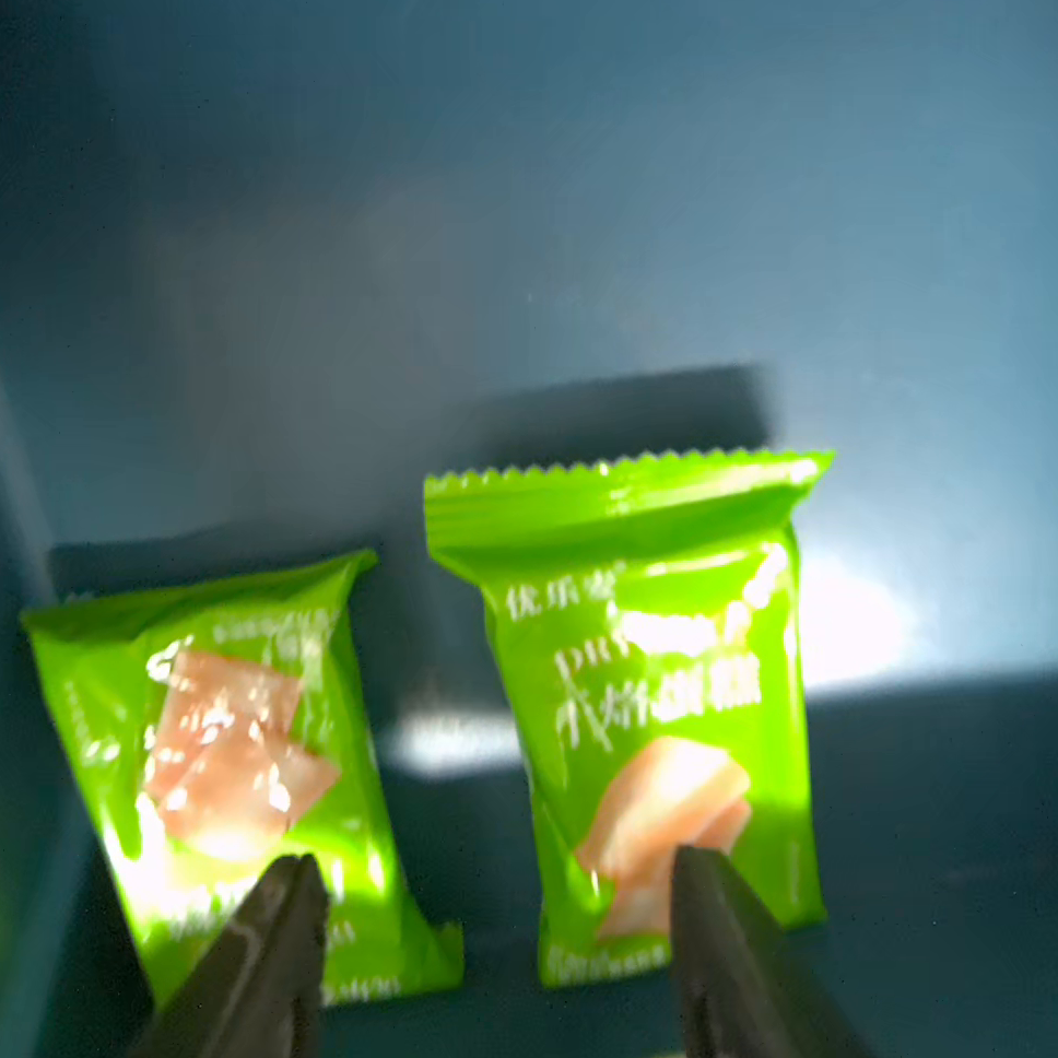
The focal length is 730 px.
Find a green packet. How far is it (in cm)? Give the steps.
Location: (203, 683)
Edge pixels: (98, 831), (376, 767)
Size in pixels = sqrt((376 - 98)**2 + (831 - 767)**2) = 285 px
Actual size ~ 4.3 cm
Distance from the camera = focal length * actual size / size in pixels = 730 * 4.3 / 285 = 11.0 cm
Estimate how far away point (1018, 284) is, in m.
0.114
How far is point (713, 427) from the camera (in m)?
0.118
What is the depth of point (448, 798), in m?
0.132
